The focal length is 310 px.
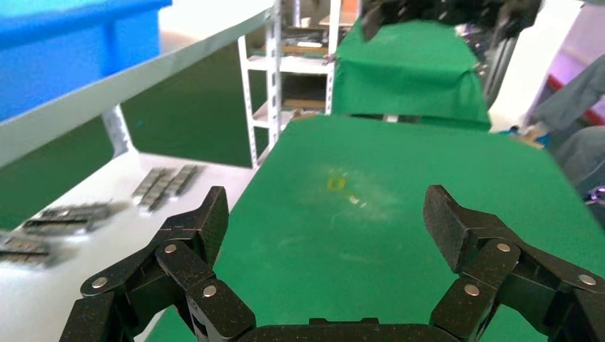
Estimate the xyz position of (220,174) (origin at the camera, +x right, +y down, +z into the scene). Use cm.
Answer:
(-21.3, -0.2, 79.4)

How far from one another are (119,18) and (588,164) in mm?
1731

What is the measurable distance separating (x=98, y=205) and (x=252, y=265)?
1.344 ft

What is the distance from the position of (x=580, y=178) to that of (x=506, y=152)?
1012 mm

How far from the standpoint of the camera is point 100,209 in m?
0.64

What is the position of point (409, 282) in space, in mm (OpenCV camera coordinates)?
(148, 150, 430)

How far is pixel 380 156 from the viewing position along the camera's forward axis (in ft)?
2.21

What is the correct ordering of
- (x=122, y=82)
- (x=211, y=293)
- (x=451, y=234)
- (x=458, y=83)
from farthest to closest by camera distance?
(x=458, y=83) > (x=122, y=82) > (x=451, y=234) > (x=211, y=293)

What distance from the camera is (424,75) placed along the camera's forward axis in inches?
49.22

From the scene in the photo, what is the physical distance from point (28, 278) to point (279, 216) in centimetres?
43.2

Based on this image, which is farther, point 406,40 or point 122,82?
point 406,40

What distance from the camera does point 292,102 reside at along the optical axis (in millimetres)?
1767

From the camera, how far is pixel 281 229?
1.660 ft

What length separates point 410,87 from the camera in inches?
51.03

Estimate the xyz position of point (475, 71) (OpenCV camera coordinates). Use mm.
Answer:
(674, -405, 1206)

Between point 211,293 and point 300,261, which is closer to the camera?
point 211,293

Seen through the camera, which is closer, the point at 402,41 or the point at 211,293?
the point at 211,293

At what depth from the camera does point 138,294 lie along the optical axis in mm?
98

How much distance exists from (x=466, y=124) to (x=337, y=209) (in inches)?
39.56

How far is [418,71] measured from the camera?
1.25 m

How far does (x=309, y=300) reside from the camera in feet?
1.34

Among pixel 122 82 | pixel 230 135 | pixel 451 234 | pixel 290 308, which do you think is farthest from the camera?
pixel 230 135

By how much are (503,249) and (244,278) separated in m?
0.38
